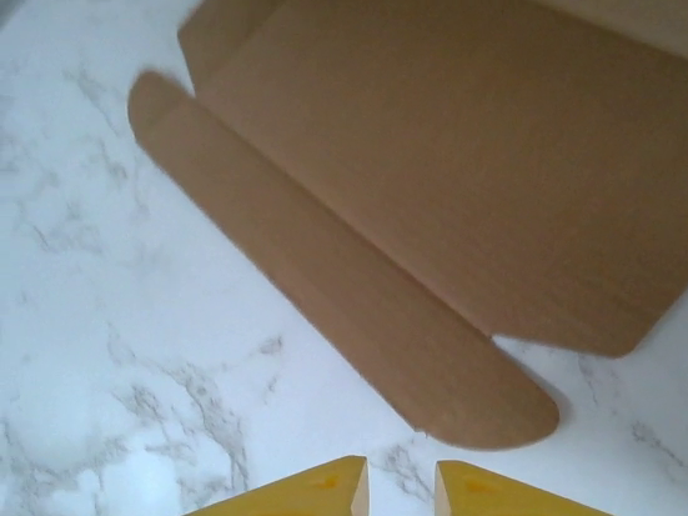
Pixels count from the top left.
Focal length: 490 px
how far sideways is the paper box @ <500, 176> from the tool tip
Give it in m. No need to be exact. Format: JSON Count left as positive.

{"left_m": -0.05}

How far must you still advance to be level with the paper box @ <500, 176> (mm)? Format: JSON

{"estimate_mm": 170}

